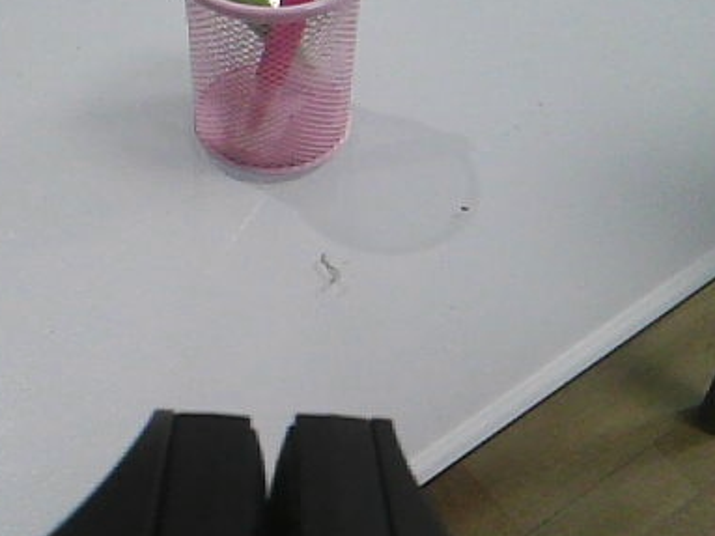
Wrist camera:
**How far from the spot at column 682, row 260 is the spot at column 689, row 204 (cm)? Roughly is fine.**
4

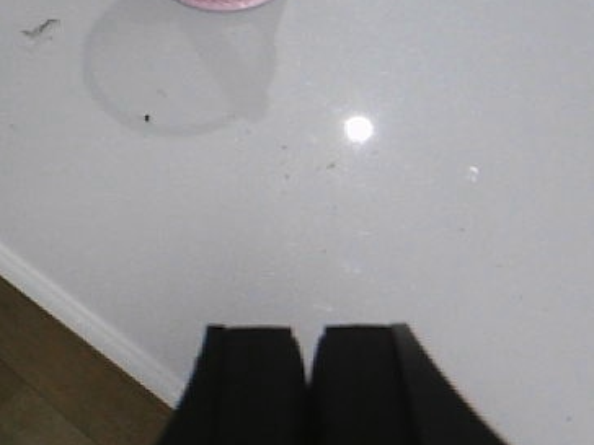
**How far from the spot at column 423, row 121 is the spot at column 415, row 328 (cm)? Roughly is fine.**
10

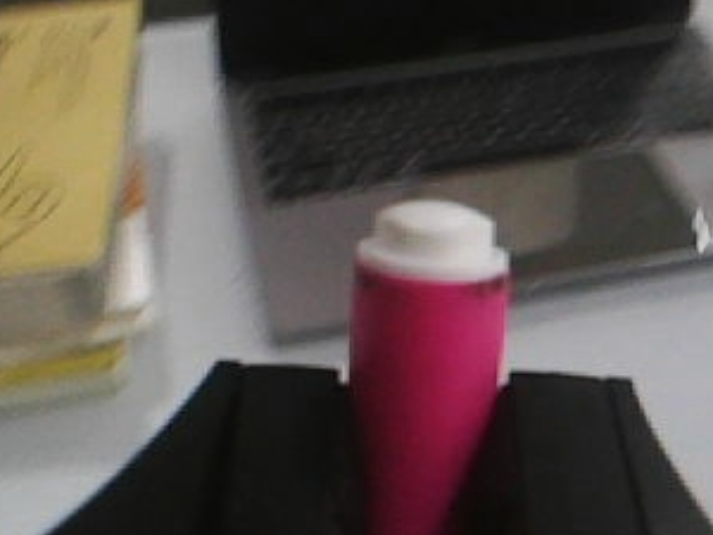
**How far from the spot at column 505, row 115 is the spot at column 65, row 407 (cm)? Roughly is fine.**
29

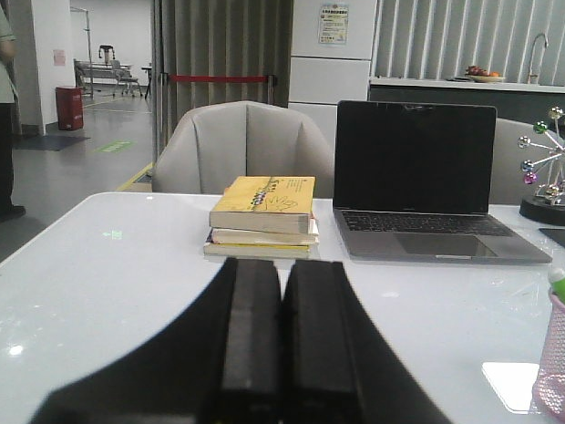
**How far from the spot at column 63, row 270 is the spot at column 2, row 296 (cm)? Roughly is fine.**
8

